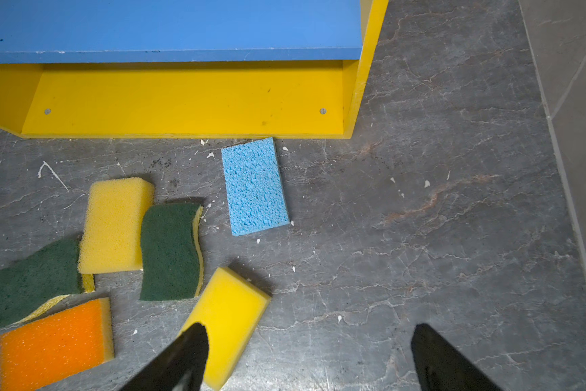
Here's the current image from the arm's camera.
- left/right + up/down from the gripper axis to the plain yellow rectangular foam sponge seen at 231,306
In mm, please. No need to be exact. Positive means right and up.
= -87, -127
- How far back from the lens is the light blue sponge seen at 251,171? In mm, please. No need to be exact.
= 316
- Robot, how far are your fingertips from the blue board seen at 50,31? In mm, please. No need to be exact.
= 341
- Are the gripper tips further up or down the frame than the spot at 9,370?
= up
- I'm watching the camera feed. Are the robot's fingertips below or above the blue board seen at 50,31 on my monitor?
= below
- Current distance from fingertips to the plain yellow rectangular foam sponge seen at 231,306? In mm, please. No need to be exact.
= 197
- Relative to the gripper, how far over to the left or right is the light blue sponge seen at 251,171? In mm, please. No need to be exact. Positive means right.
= -78
